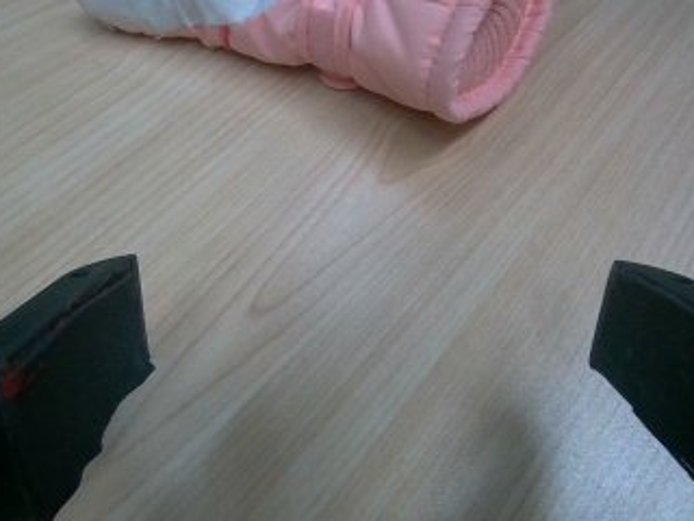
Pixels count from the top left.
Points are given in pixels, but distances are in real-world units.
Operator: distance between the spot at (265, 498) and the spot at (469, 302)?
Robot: approximately 7.1 cm
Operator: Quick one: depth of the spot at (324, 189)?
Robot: approximately 15.3 cm
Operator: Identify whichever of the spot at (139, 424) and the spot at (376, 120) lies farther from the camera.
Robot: the spot at (376, 120)
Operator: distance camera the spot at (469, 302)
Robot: approximately 13.0 cm
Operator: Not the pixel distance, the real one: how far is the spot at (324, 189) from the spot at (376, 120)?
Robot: approximately 3.7 cm
